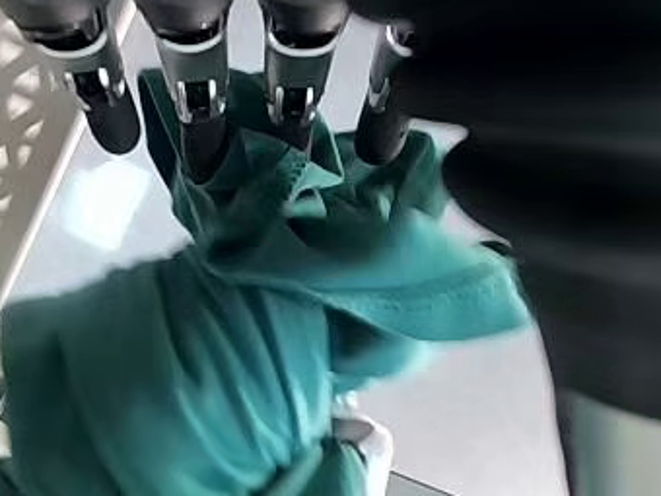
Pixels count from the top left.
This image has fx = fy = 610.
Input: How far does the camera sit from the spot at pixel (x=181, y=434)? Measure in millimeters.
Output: 165 mm
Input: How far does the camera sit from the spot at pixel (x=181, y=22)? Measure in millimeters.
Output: 112 mm
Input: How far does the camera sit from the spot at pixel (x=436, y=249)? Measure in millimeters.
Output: 154 mm
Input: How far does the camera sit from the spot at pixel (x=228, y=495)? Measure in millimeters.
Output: 176 mm
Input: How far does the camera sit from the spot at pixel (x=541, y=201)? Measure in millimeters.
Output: 66 mm
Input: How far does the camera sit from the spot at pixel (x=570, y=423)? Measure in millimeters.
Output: 79 mm
